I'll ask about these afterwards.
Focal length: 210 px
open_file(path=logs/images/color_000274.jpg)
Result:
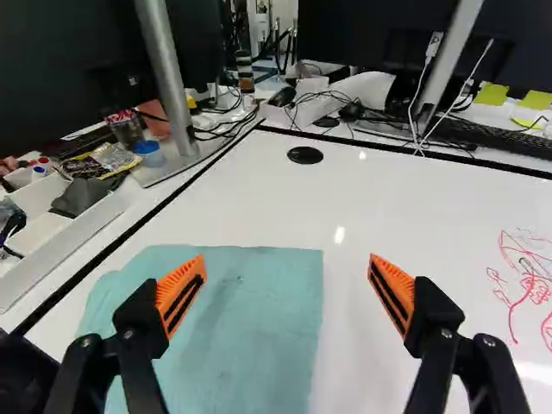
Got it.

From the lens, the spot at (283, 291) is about 236 millimeters away.
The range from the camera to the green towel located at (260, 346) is 194 millimeters.
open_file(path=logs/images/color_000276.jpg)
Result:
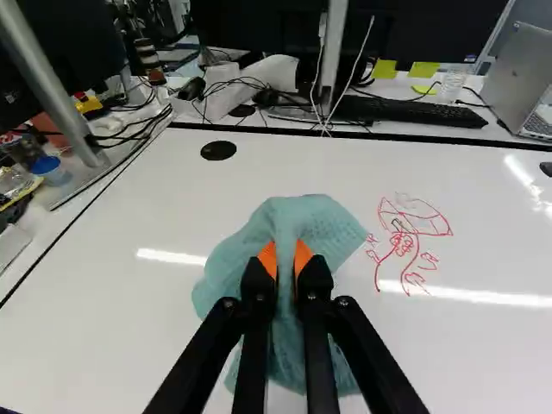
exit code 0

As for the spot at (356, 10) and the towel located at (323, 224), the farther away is the spot at (356, 10).
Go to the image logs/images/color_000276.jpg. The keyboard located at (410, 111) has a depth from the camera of 579 millimeters.
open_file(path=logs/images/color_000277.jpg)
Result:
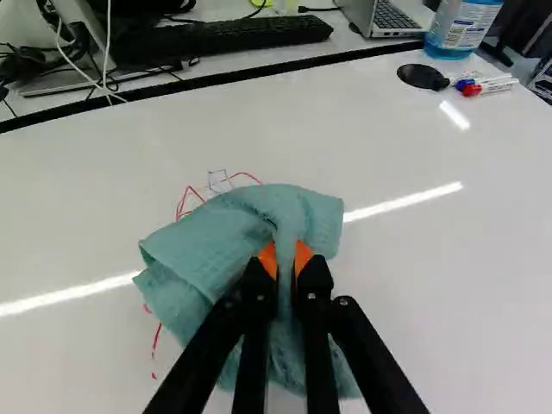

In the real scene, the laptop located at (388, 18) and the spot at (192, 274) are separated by 662 millimeters, point to point.
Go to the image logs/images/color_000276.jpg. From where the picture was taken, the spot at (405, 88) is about 773 millimeters away.
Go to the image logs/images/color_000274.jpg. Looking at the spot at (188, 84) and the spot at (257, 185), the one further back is the spot at (188, 84).
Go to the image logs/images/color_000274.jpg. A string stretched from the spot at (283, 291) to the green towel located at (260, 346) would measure 60 millimeters.
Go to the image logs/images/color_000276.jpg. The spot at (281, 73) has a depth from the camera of 643 millimeters.
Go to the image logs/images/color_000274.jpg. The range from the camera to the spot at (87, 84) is 332 millimeters.
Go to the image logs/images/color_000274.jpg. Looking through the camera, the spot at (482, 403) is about 84 millimeters away.
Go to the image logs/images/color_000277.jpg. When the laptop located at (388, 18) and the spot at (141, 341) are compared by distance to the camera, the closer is the spot at (141, 341).
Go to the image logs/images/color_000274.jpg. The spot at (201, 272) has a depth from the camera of 177 millimeters.
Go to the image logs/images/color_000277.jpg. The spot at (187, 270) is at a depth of 170 millimeters.
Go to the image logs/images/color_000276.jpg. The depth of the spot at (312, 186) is 423 millimeters.
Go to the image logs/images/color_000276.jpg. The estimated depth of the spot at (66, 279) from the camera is 273 millimeters.
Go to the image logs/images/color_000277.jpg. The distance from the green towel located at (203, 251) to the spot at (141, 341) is 97 millimeters.
